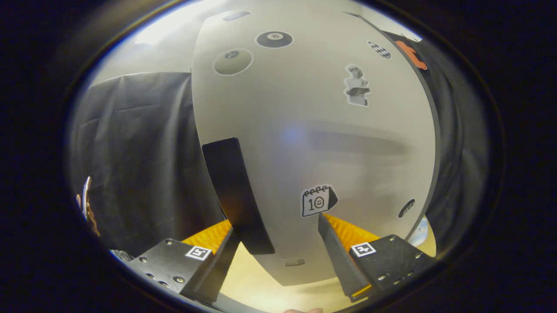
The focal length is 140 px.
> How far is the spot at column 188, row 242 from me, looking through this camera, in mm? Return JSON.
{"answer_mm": 78}
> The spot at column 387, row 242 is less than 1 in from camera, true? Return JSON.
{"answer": false}
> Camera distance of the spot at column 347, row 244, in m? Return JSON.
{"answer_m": 0.083}
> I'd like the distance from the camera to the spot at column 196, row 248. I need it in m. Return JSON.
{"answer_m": 0.070}
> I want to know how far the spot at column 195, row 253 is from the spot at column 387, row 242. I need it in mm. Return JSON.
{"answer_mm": 136}
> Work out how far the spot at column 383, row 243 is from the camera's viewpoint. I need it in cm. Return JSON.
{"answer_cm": 6.7}
